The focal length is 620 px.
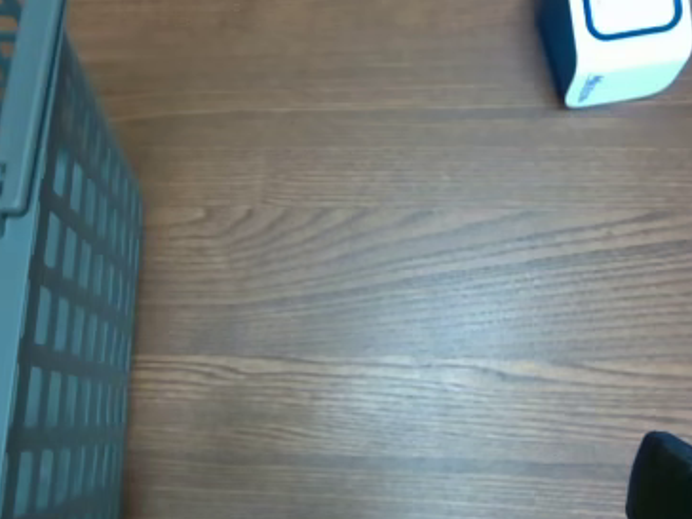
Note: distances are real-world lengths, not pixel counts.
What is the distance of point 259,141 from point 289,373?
200 mm

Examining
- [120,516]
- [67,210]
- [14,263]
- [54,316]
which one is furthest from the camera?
[120,516]

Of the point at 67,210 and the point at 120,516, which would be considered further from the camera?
the point at 120,516

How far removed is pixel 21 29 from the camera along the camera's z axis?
231 mm

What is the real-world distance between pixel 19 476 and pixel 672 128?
0.536 meters

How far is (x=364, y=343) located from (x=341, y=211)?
109mm

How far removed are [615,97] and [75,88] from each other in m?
0.427

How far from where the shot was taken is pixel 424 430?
1.530ft

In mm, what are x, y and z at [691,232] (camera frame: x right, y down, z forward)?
(272, -21, 510)

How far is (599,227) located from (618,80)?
0.116 metres

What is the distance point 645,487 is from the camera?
93 mm

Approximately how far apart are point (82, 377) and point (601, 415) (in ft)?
1.195

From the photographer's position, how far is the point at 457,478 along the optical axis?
0.458m

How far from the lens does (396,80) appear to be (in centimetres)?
54.5

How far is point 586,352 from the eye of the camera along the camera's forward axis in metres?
0.483

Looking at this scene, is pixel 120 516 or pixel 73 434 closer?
pixel 73 434

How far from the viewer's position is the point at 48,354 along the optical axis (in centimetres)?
27.1

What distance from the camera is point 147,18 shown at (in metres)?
0.564

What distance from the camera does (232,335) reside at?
0.484 metres

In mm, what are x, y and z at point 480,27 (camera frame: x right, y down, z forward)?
(119, -208, 560)

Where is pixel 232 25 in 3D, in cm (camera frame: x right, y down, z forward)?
(-10.5, -21.7, 56.1)

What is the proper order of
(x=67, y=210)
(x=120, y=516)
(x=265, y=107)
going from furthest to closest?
(x=265, y=107)
(x=120, y=516)
(x=67, y=210)

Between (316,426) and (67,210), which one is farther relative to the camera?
(316,426)
